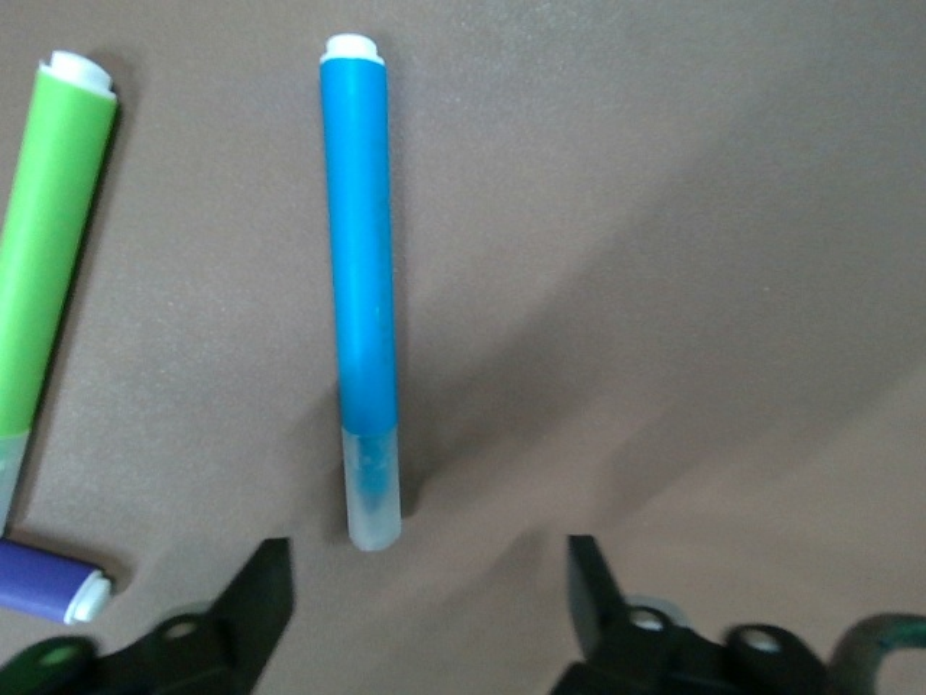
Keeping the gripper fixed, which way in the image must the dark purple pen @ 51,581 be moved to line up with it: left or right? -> right
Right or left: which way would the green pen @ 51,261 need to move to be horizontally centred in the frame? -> right
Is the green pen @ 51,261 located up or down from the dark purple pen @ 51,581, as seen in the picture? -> up
